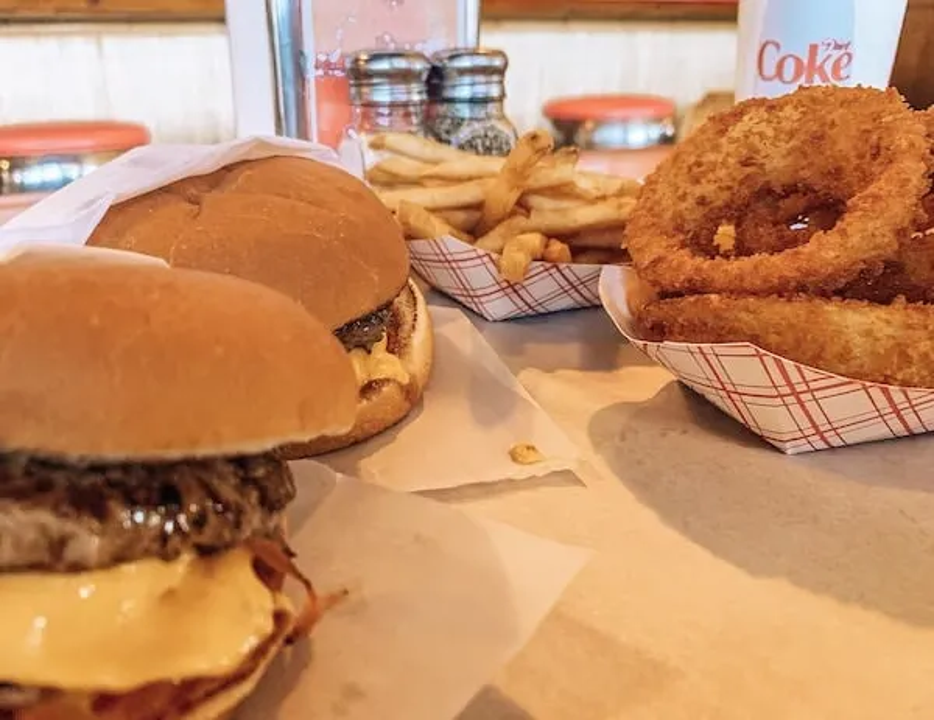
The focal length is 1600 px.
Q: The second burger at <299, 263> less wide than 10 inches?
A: Yes
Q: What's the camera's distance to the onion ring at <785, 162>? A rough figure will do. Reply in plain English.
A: From where the picture was taken, the onion ring at <785, 162> is about 21 inches away.
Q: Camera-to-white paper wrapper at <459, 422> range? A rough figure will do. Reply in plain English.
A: As far as I can tell, the white paper wrapper at <459, 422> is 21 inches from the camera.
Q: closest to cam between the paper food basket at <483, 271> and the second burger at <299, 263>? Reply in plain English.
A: Of the two, the paper food basket at <483, 271> and the second burger at <299, 263>, the one nearest the camera is the second burger.
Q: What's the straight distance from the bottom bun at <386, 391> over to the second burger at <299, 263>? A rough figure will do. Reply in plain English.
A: A straight line from the bottom bun at <386, 391> to the second burger at <299, 263> would be 2 inches long.
